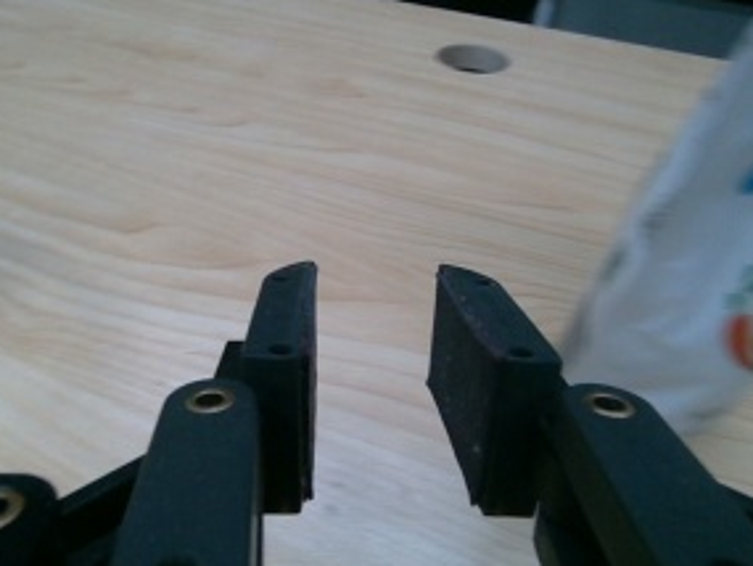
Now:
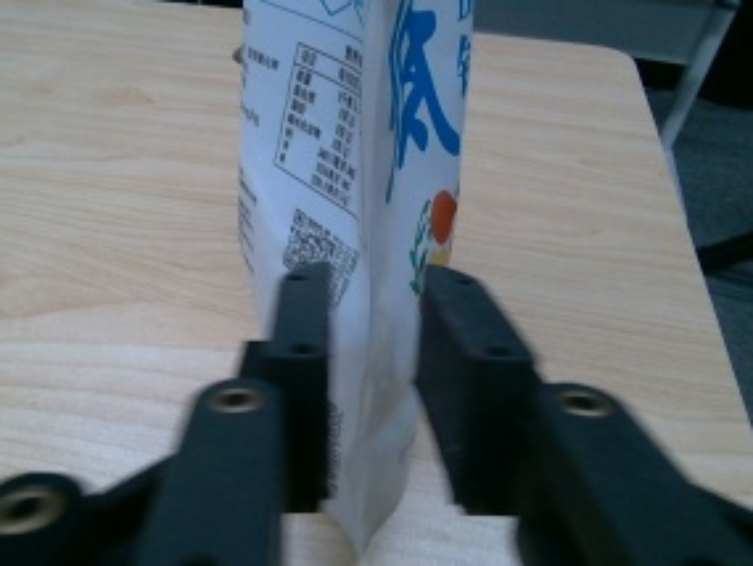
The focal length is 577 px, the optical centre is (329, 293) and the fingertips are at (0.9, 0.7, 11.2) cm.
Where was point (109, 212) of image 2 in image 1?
[342, 206]
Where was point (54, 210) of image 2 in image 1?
[288, 197]
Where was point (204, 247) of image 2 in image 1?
[442, 253]
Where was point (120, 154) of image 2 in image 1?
[341, 147]
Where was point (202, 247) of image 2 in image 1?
[439, 252]
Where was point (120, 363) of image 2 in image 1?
[381, 364]
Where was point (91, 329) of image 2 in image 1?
[346, 324]
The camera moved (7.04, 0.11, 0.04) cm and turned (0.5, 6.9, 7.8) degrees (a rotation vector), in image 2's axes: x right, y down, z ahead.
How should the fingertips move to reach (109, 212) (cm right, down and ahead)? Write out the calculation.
In image 1: (342, 206)
Lens distortion: small
Without the rotation = (342, 206) rotated by (-0.5, -6.9, -7.8) degrees = (261, 214)
Shift in x = 261 - 109 = 152 px
Pixels from centre = 261 - 329 = -68 px
Depth = (focal length * move right - pixels from centre * move ahead) / shift = (577 * 7.04 - (-68) * 0.04) / 152 = (4062.08 - (-2.72)) / 152 = 4064.8 / 152 = 26.7 cm
Right of the camera = (x - centre x) * depth / focal length = (109 - 329) * 26.7 / 577 = -10.2 cm
Down from the camera = (y - centre y) * depth / focal length = (212 - 293) * 26.7 / 577 = -3.7 cm
From the fingertips = (right, down, depth) - fingertips = (-10.2, -3.7, 26.7) - (0.9, 0.7, 11.2) = (-11.1, -4.4, 15.5) cm
Would the fingertips close on that exact spot? no
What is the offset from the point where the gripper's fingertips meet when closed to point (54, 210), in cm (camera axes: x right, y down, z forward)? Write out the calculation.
In image 1: (288, 197)
Lens distortion: small
Without the rotation = (288, 197) rotated by (-0.5, -6.9, -7.8) degrees = (205, 212)
Shift in x = 205 - 54 = 151 px
Pixels from centre = 205 - 329 = -124 px
Depth = (focal length * move right - pixels from centre * move ahead) / shift = (577 * 7.04 - (-124) * 0.04) / 151 = (4062.08 - (-4.96)) / 151 = 4067.04 / 151 = 26.9 cm
Right of the camera = (x - centre x) * depth / focal length = (54 - 329) * 26.9 / 577 = -12.8 cm
Down from the camera = (y - centre y) * depth / focal length = (210 - 293) * 26.9 / 577 = -3.9 cm
From the fingertips = (right, down, depth) - fingertips = (-12.8, -3.9, 26.9) - (0.9, 0.7, 11.2) = (-13.7, -4.6, 15.7) cm
Would the fingertips close on that exact spot? no
